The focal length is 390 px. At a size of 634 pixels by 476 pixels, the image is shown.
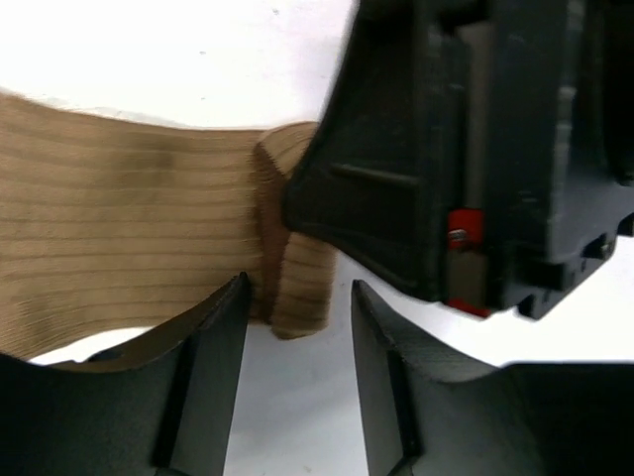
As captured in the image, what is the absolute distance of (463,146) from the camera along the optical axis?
0.065 m

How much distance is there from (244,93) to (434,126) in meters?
0.110

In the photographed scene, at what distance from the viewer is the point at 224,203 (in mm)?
149

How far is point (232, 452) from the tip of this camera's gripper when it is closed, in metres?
0.080

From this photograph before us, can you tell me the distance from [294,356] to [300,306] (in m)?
0.036

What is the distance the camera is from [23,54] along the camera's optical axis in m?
0.130

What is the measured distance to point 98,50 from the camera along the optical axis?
0.137 meters

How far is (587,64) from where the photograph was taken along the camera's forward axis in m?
0.049

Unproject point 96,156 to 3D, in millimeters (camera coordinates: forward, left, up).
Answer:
(138, 78, 30)

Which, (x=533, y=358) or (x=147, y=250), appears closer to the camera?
(x=147, y=250)

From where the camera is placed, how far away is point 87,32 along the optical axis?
13.6 cm

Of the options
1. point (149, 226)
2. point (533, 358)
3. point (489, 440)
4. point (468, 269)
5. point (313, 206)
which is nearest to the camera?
point (489, 440)

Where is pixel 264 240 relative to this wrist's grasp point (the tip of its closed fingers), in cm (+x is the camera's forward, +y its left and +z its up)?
(0.1, 1.4, 1.8)

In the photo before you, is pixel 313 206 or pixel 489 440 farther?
pixel 313 206

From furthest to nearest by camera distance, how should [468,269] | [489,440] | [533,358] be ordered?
[533,358] > [468,269] > [489,440]

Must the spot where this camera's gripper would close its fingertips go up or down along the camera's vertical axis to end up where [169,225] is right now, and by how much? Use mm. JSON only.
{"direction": "up", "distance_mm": 23}

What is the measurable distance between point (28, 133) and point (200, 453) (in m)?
0.120

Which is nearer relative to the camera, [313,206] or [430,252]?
[430,252]

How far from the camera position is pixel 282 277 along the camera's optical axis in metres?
0.143

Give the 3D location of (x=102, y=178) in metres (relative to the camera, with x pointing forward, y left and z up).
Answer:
(0.139, 0.077, 0.022)

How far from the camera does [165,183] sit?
0.144 m

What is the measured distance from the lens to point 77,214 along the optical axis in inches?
5.43

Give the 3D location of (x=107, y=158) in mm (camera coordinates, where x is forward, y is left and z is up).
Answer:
(139, 75, 30)

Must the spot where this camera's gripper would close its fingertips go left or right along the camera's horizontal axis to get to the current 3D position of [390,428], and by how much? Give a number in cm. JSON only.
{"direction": "right", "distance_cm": 2.0}

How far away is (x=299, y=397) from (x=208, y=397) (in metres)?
0.087

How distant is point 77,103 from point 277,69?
7.6 cm

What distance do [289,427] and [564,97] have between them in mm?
166
